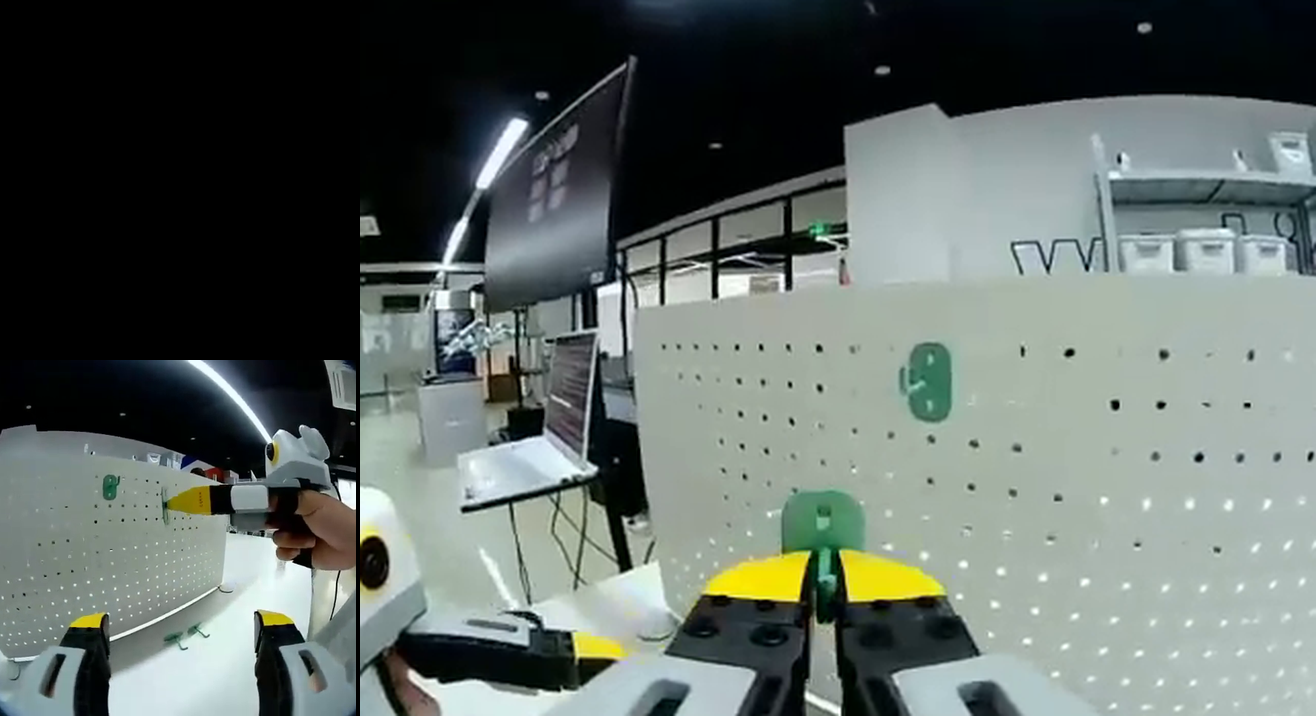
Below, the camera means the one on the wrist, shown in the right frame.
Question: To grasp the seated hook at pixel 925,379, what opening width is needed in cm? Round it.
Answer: 3 centimeters

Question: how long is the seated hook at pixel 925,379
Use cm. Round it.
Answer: 5 centimeters

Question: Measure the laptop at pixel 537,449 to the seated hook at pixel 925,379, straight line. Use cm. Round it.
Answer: 86 centimeters

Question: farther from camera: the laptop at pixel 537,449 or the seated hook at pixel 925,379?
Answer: the laptop

